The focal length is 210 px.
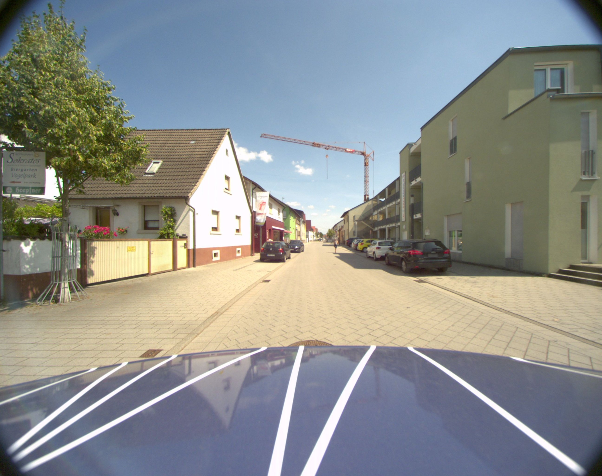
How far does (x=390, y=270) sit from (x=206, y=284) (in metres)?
8.96

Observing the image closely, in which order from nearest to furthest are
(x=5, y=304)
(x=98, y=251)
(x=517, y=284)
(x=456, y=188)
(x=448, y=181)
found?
1. (x=5, y=304)
2. (x=98, y=251)
3. (x=517, y=284)
4. (x=456, y=188)
5. (x=448, y=181)

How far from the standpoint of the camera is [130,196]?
10.4 m

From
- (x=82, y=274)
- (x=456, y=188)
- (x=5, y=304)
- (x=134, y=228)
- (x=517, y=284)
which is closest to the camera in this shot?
(x=5, y=304)

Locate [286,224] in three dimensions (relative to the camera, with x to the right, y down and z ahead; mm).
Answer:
(-3000, -2987, 38973)

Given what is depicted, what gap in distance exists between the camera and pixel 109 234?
9847mm

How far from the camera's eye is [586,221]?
7.49 meters

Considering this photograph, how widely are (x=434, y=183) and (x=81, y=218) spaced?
21.2 metres

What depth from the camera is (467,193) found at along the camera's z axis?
11616mm

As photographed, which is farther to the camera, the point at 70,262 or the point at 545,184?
the point at 545,184

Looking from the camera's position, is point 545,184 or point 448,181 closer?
point 545,184

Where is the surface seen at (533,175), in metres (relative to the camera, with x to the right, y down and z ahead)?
(8.67, -2.44, 7.93)

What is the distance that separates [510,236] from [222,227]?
1478 cm

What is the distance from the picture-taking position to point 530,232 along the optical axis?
26.4ft

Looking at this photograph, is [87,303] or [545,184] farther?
[545,184]

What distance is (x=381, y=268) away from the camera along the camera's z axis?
468 inches

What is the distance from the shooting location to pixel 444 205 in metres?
13.7

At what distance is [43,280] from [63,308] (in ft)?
3.85

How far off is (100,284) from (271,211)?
19.8m

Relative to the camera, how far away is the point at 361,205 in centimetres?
4376

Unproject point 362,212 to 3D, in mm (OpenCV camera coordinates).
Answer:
(12475, -5854, 43789)

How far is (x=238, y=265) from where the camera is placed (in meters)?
13.3

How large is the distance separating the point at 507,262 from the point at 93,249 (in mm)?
15577
